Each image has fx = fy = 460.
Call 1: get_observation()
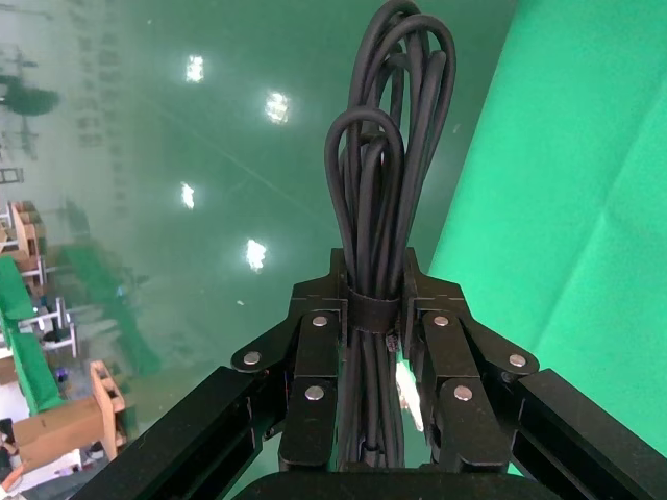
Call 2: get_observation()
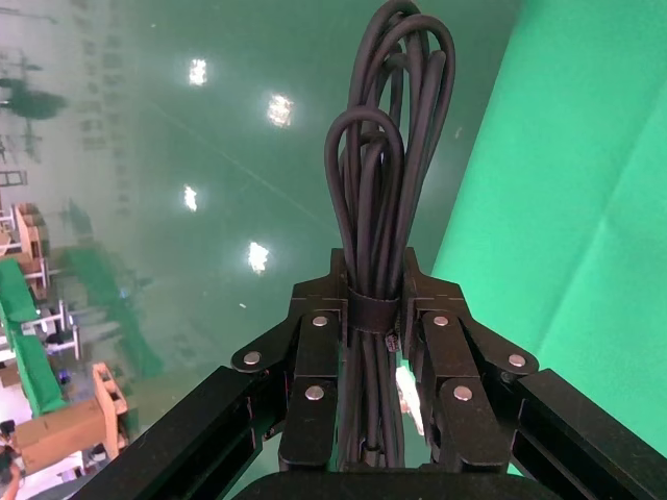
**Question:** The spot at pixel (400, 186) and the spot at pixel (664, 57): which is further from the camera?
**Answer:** It's the spot at pixel (664, 57).

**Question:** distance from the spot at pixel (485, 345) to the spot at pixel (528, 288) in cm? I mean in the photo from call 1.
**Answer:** Roughly 27.4 centimetres in a straight line.

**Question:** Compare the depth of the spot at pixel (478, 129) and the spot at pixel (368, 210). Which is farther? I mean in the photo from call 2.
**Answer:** It's the spot at pixel (478, 129).

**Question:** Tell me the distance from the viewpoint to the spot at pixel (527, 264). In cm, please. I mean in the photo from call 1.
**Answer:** That's 35.6 centimetres.

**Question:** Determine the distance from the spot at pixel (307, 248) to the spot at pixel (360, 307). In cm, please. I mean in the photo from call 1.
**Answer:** It's about 42.2 centimetres.

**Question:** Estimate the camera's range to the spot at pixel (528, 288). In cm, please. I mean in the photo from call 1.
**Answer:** I'd estimate 36.0 centimetres.

